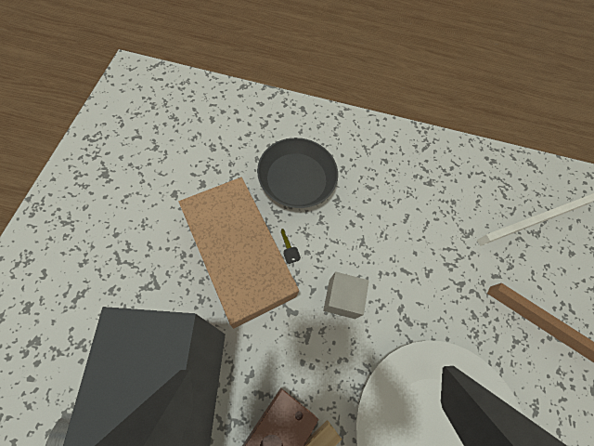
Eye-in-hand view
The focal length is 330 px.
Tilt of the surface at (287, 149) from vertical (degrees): 33
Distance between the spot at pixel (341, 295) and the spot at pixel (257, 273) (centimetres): 9.9
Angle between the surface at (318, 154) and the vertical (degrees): 32
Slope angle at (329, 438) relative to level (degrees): 0
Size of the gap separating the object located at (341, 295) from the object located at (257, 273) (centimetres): 3.6
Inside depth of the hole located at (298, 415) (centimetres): 0.9
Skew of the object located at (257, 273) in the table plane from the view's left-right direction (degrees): 63
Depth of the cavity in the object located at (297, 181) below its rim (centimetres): 2.0
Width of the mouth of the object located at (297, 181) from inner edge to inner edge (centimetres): 10.8
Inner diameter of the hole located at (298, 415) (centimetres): 0.8
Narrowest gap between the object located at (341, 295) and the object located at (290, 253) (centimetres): 4.6
